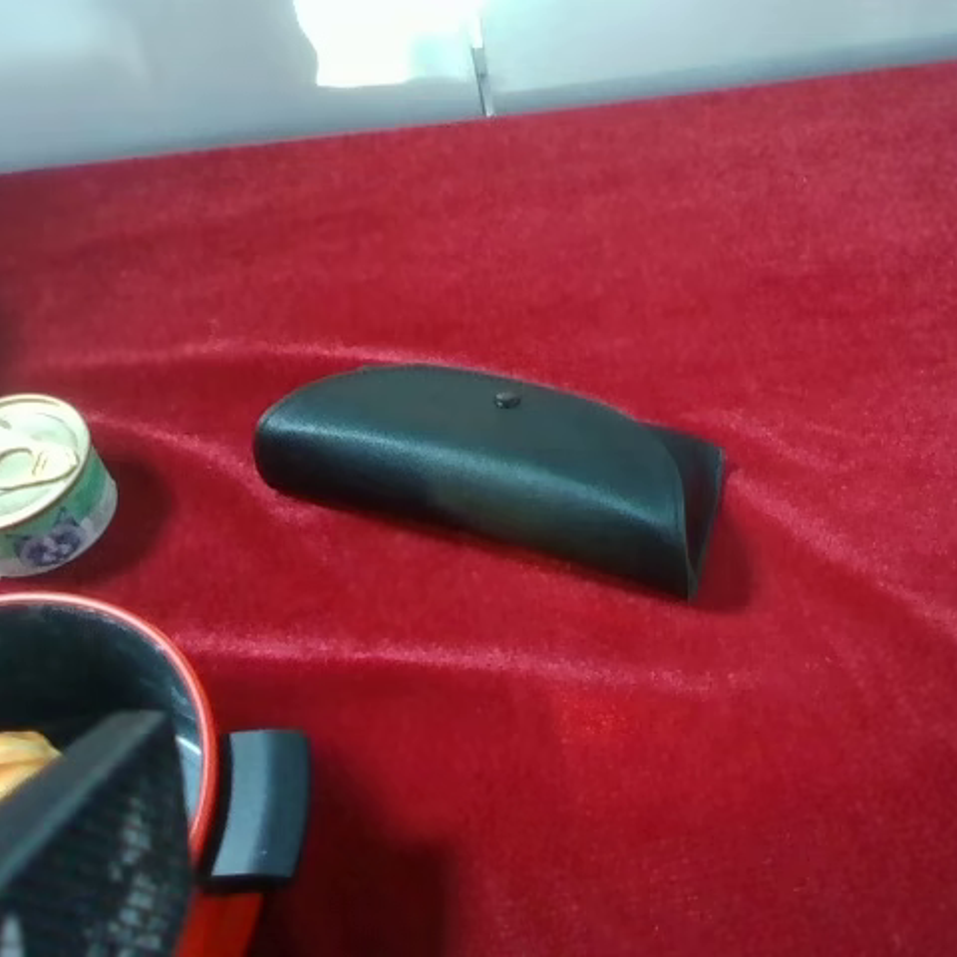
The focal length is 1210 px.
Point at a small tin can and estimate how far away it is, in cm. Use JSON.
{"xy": [30, 483], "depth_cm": 45.8}
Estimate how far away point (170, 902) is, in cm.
10.3
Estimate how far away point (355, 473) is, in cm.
46.1
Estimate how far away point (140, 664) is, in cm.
39.4
